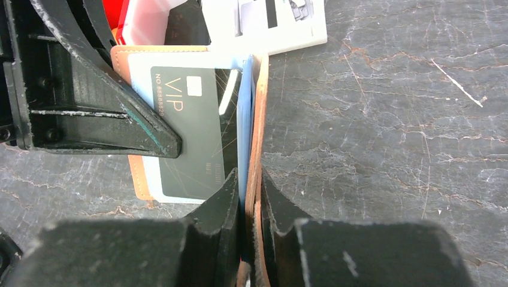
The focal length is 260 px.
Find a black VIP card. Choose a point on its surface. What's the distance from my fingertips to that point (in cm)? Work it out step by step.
Where the fingertips would meet: pixel (249, 173), depth ≈ 15.0 cm
Black VIP card: pixel (194, 91), depth ≈ 14.9 cm
Ahead = object depth − fingertip depth = 14.9 − 15.0 = -0.1 cm
Right of the fingertips ≈ -3.2 cm
Down from the fingertips ≈ -4.7 cm
Distance = √(ahead² + right² + down²) = √((-0.1)² + (-3.2)² + (-4.7)²) = 5.7 cm
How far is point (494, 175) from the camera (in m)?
0.219
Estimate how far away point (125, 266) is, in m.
0.031
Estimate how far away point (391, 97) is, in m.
0.270
